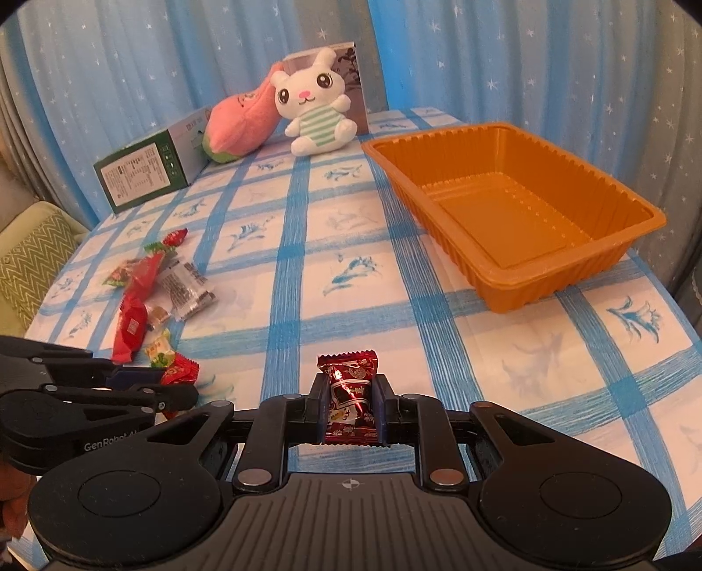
1. depth of the spot at pixel (90, 270)
Give it in m.
0.408 metres
2. the spot at pixel (513, 354) further from lens than the spot at pixel (523, 246)
(yes/no)
no
3. Q: distance between the spot at pixel (336, 412) and the spot at pixel (123, 110) in m?
1.209 metres
4. Range to the spot at pixel (612, 398) in m?
0.162 metres
5. How distant is the spot at pixel (170, 160) from the spot at pixel (523, 246) in m?
0.593 metres
6. Report the depth value at the spot at pixel (170, 160). Give it in m.
0.508 metres
7. Give me the range from the camera to the spot at pixel (336, 412). Give it in m.
0.132 metres
